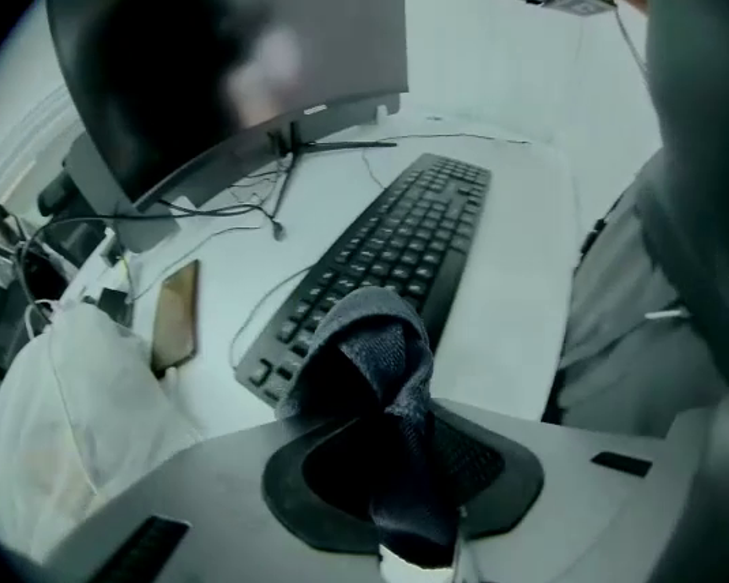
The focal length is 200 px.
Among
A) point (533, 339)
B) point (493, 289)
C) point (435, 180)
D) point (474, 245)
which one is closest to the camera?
point (533, 339)

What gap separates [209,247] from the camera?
28.5 centimetres

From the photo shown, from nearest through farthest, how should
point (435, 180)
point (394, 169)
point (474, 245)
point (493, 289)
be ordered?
point (493, 289)
point (474, 245)
point (435, 180)
point (394, 169)

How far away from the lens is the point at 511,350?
147 mm

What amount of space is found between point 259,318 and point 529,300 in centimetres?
27.7

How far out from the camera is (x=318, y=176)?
35.5 centimetres

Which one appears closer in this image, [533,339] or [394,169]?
[533,339]

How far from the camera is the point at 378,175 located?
0.335m

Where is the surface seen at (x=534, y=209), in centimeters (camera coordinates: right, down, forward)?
(26.1, -13.4, 24.5)

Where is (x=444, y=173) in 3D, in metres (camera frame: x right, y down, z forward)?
(0.124, -0.192, 0.289)

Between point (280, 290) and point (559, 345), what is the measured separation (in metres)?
0.290

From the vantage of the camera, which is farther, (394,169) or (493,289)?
(394,169)

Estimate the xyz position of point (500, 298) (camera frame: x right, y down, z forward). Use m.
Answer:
(0.132, 0.007, 0.174)

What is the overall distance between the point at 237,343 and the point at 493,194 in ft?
1.313

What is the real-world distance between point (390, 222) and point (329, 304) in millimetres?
119

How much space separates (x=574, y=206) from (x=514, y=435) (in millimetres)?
432

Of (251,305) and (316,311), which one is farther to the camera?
(251,305)

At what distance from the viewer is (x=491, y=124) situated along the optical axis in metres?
0.559

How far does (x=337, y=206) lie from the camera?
0.292 metres

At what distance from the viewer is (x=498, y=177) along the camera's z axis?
30.4cm

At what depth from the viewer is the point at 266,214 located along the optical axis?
301 mm

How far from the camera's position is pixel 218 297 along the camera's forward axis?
0.747 feet

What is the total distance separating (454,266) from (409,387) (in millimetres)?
139
